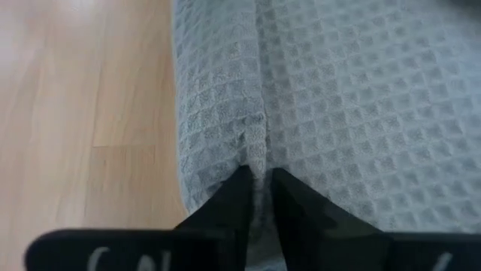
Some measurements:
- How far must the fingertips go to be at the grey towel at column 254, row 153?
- 15 mm
